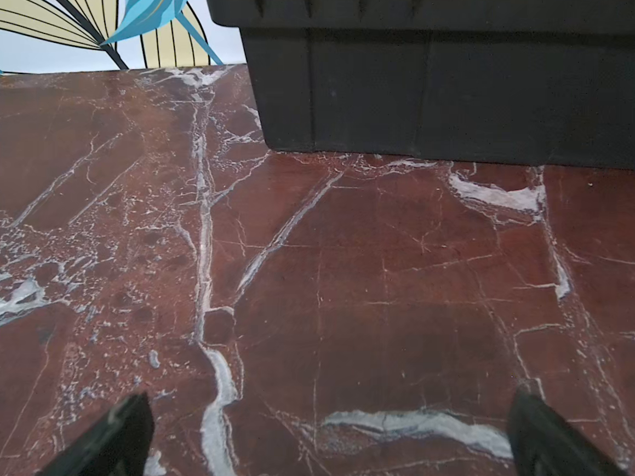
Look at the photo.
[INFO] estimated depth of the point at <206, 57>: 16.4 inches.
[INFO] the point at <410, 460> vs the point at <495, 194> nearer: The point at <410, 460>.
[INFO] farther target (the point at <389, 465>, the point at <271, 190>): The point at <271, 190>.
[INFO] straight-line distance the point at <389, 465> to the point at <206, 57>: 16.2 inches.
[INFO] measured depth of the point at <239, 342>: 8.2 inches.
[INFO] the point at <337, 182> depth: 10.7 inches.
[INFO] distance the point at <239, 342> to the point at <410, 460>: 3.9 inches.
